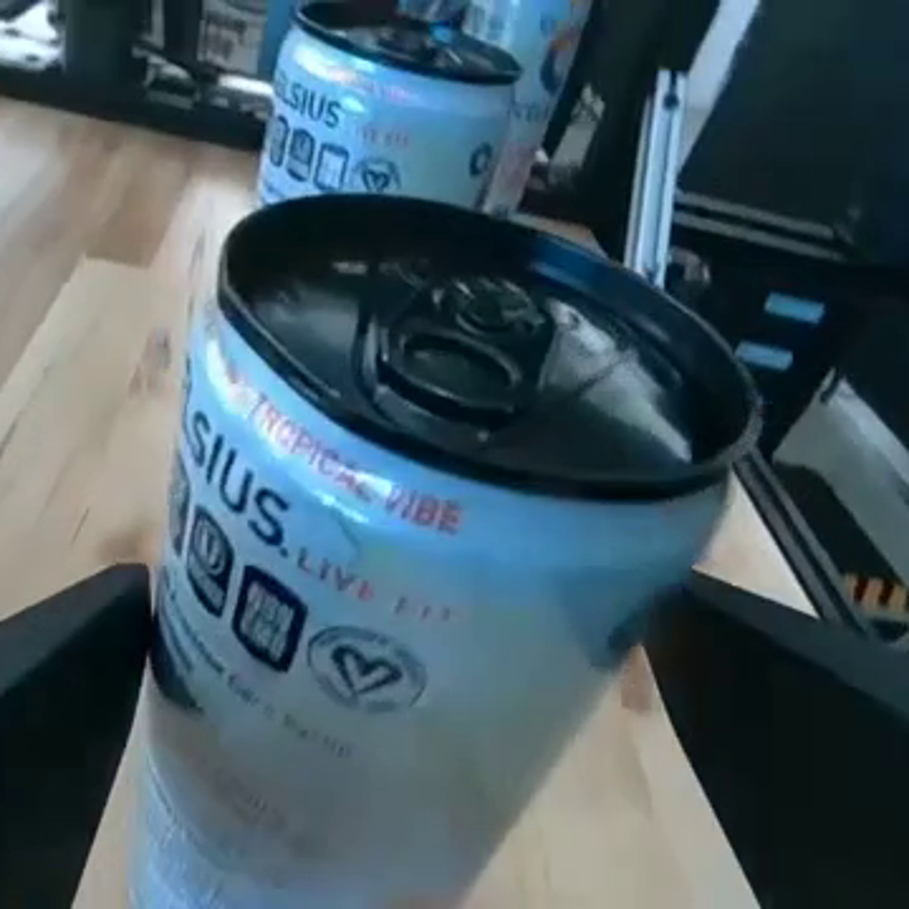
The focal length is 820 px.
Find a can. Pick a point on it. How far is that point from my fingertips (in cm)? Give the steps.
Where the fingertips would meet: at (410, 605), depth ≈ 11.0 cm
Can: at (470, 420), depth ≈ 7.2 cm
Forward = object depth - fingertip depth = 7.2 - 11.0 = -3.8 cm
Right of the fingertips ≈ 0.2 cm
Down from the fingertips ≈ -2.3 cm
Distance = sqrt(forward^2 + right^2 + down^2) = sqrt((-3.8)^2 + 0.2^2 + (-2.3)^2) = 4.4 cm
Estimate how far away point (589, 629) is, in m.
0.076
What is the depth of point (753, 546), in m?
0.332
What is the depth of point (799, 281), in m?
0.604
